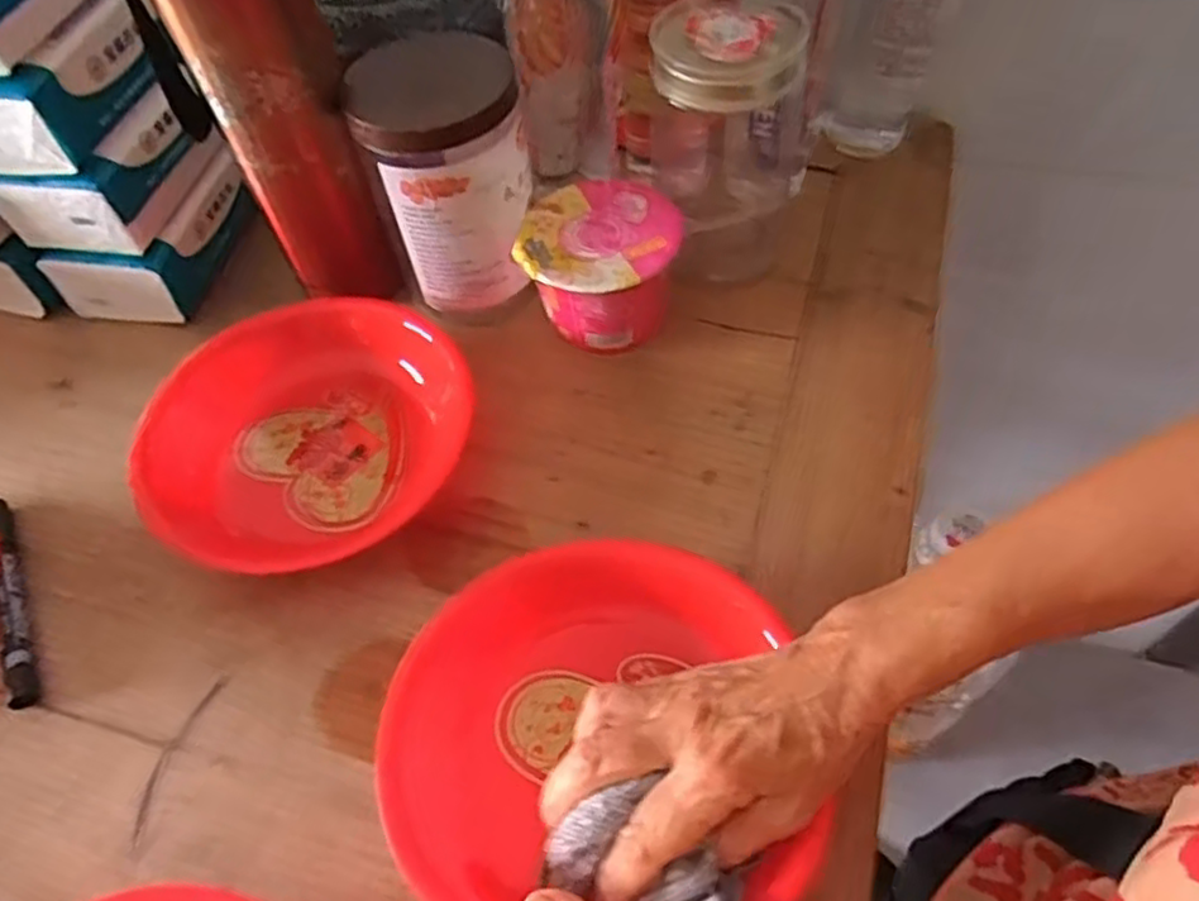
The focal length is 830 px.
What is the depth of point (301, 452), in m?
0.468
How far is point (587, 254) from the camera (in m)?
0.495
